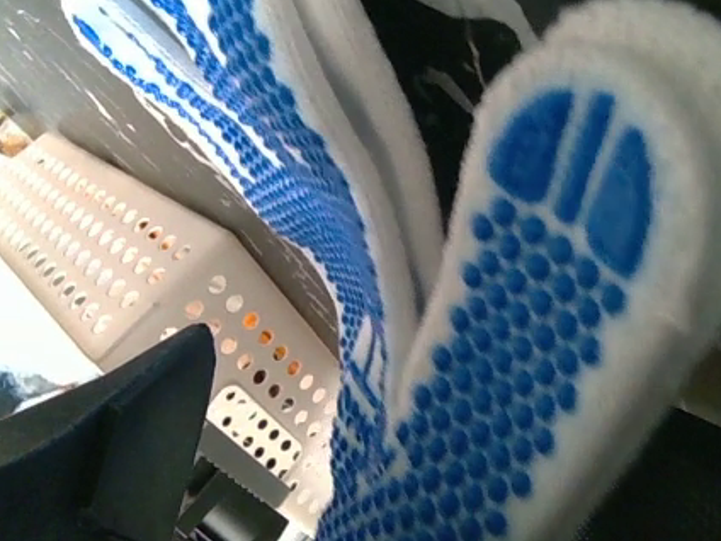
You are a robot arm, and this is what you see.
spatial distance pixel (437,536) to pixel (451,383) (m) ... 0.022
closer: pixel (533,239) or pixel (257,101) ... pixel (533,239)
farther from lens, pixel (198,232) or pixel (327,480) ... pixel (327,480)
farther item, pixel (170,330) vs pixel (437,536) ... pixel (170,330)
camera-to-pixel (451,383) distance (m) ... 0.083
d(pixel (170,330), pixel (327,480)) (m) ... 0.150
